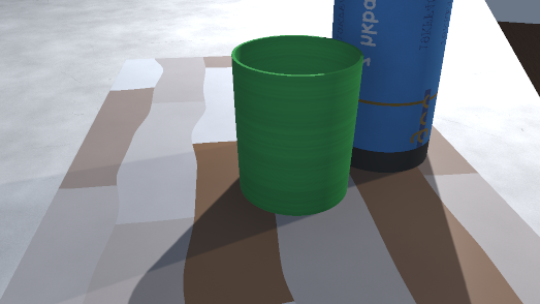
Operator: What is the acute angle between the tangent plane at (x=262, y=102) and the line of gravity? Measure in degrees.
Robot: About 2°
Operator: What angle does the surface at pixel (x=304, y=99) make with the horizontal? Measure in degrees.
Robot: About 89°
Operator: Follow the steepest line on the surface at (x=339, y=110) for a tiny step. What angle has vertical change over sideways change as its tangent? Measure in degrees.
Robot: About 88°
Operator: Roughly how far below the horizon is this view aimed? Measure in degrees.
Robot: About 30°
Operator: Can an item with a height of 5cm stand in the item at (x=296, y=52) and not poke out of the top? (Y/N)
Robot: Y
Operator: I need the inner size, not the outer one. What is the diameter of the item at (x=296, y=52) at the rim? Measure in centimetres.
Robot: About 7cm
